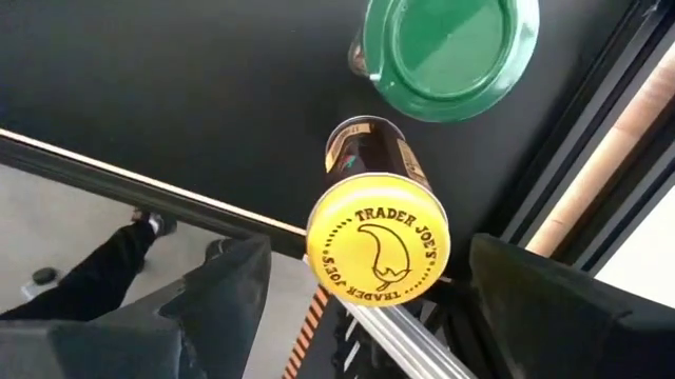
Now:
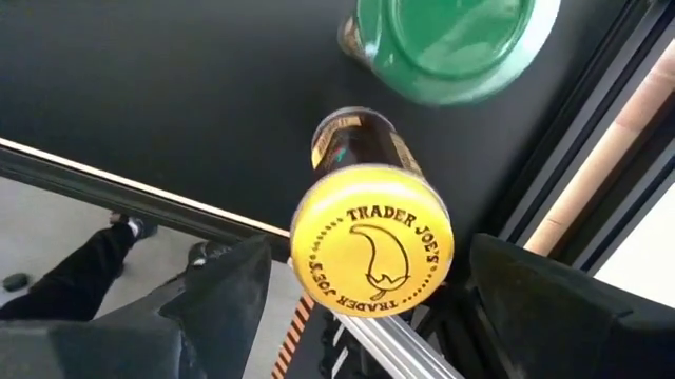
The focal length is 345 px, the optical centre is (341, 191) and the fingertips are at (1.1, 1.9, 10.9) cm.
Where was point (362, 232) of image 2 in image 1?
[369, 231]
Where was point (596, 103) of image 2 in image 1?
[595, 109]
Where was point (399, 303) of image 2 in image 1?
[401, 294]
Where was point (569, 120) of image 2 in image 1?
[568, 126]
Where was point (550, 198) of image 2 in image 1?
[551, 200]
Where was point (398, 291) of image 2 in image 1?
[400, 283]
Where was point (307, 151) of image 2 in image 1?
[321, 153]
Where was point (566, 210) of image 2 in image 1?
[569, 210]
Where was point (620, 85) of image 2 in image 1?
[619, 92]
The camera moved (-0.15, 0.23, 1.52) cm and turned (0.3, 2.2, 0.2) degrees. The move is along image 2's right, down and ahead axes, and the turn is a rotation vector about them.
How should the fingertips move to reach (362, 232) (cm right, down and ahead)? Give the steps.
Match in image 1: (369, 231)
Lens distortion: small
With the camera's turn undone = (369, 231) rotated by (-0.3, -2.2, -0.2) degrees = (356, 233)
Parallax in x = 356 - 362 = -6 px, too small to triangulate
Depth: about 8.2 cm
Right of the camera = (x - centre x) * depth / focal length = (362 - 341) * 8.2 / 345 = 0.5 cm
Down from the camera = (y - centre y) * depth / focal length = (232 - 191) * 8.2 / 345 = 1.0 cm
From the fingertips = (right, down, depth) - fingertips = (0.5, 1.0, 8.2) - (1.1, 1.9, 10.9) = (-0.6, -0.9, -2.7) cm
Would the fingertips close on that exact spot? maybe
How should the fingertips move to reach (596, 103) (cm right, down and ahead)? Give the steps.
Match in image 1: (595, 109)
Lens distortion: small
With the camera's turn undone = (595, 109) rotated by (-0.3, -2.2, -0.2) degrees = (575, 112)
Parallax in x = 575 - 596 = -21 px
Pixels from centre = 575 - 341 = 234 px
Depth = (focal length * move right - pixels from centre * move ahead) / parallax = (345 * (-0.15) - 234 * 1.52) / (-21) = (-51.75 - 355.68) / (-21) = -407.43 / (-21) = 19.4 cm
Right of the camera: about 14.5 cm
Down from the camera: about -5.0 cm
From the fingertips = (right, down, depth) - fingertips = (14.5, -5.0, 19.4) - (1.1, 1.9, 10.9) = (13.4, -6.9, 8.5) cm
Would the fingertips close on that exact spot? no
